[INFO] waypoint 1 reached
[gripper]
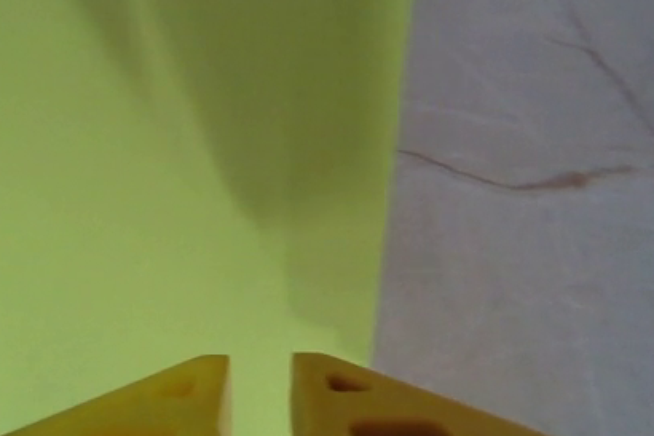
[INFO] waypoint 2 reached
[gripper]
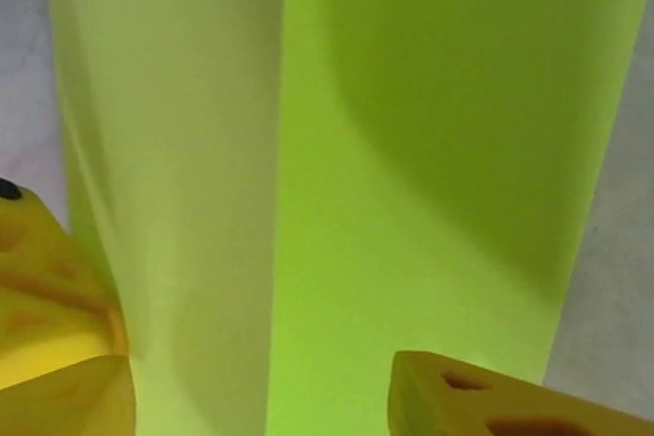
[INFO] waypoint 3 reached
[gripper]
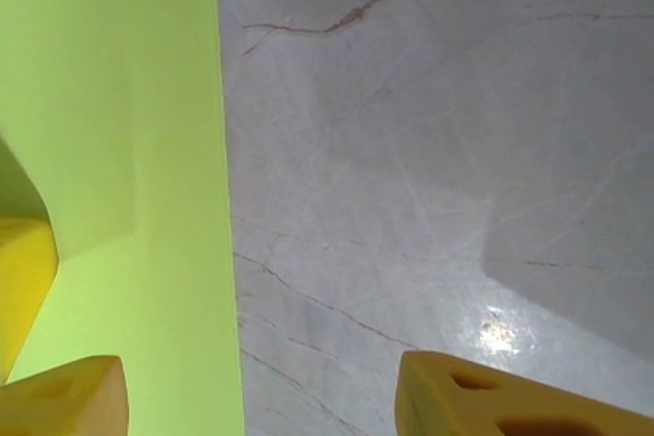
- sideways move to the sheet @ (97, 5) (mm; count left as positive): 36
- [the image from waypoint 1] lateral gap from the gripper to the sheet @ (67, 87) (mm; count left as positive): 34
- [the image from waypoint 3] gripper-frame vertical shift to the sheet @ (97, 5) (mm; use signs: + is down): -40
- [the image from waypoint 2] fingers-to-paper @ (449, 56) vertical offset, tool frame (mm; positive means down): -45
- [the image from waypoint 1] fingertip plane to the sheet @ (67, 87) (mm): 38
